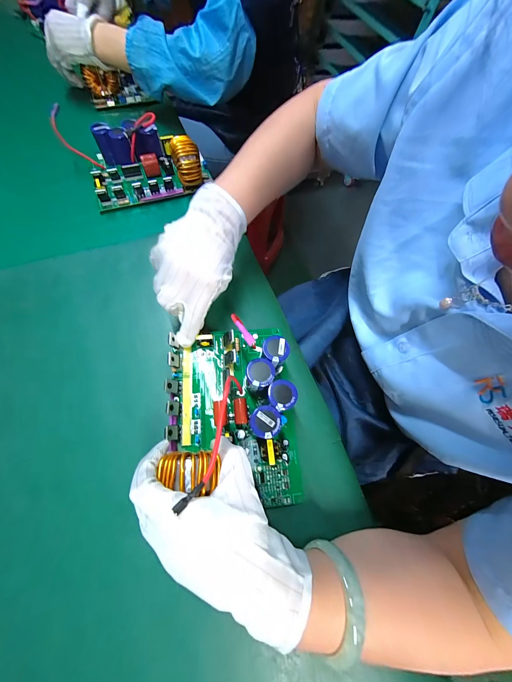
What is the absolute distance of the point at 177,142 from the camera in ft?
1.233

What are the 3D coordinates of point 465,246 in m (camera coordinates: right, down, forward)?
(0.157, -0.071, 0.185)

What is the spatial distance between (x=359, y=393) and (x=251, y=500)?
0.249 metres

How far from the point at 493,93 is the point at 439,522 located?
763 mm

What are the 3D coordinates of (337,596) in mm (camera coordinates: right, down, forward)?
(61, 192, 185)

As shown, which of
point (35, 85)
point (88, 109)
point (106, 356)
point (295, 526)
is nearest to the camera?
point (295, 526)

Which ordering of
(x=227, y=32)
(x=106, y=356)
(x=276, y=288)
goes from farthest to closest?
(x=276, y=288) > (x=227, y=32) > (x=106, y=356)

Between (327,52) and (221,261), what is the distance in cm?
231.0

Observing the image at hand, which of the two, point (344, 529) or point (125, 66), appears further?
point (125, 66)

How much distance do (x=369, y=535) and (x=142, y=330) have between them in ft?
1.088

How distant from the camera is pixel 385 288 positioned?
0.274 meters

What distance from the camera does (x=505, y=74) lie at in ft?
0.558

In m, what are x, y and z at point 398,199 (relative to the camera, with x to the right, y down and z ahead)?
(0.133, -0.132, 0.231)

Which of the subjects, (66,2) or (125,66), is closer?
(125,66)

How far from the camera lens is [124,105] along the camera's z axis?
508 mm

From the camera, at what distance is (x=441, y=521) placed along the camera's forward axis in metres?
0.575

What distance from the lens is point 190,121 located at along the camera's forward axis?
0.681m

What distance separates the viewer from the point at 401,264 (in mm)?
260

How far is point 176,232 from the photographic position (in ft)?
0.893

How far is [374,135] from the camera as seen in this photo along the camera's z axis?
0.250 m

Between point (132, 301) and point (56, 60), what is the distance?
1.666ft

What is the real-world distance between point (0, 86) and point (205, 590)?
46.58 inches

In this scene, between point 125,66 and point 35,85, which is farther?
point 35,85
